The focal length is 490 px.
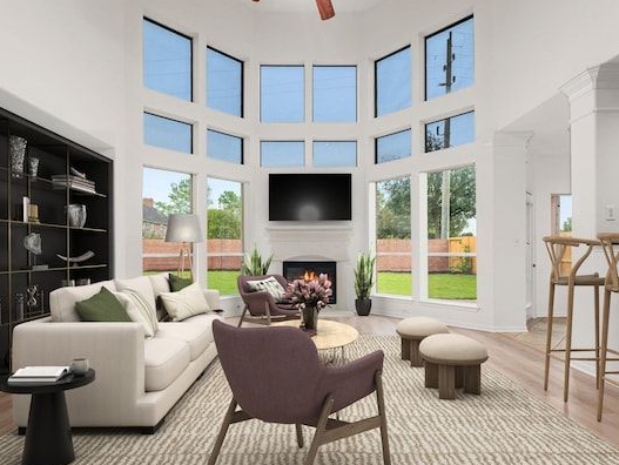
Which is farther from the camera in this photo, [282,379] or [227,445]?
[227,445]

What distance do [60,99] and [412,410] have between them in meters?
4.16

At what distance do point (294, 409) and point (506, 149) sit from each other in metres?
5.40

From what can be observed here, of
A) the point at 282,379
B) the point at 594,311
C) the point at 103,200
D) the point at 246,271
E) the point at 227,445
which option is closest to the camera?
the point at 282,379

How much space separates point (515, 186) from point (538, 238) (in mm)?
1997

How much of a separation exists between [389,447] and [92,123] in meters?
4.60

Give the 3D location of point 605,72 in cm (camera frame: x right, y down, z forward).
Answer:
(251, -136, 418)

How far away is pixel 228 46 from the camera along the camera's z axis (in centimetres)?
809

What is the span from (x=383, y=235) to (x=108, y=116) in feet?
15.3

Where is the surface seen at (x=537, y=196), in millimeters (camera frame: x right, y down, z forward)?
(3791, -592, 8123)

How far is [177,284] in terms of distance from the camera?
5179 mm

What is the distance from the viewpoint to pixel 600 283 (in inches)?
137

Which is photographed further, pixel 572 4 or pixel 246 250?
pixel 246 250

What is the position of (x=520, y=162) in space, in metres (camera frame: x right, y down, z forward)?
(2.80, -0.92, 6.49)

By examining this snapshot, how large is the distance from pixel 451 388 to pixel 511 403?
1.39 ft

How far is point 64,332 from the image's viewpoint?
2833 millimetres

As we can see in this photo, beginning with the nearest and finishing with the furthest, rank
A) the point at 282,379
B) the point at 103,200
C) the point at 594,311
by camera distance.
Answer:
1. the point at 282,379
2. the point at 594,311
3. the point at 103,200

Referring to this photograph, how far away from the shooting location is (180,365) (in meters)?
3.37

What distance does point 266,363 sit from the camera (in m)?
2.16

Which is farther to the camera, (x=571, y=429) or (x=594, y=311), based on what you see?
(x=594, y=311)

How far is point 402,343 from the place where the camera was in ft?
15.9

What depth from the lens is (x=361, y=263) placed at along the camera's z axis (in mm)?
7967

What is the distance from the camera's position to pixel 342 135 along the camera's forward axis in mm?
8584
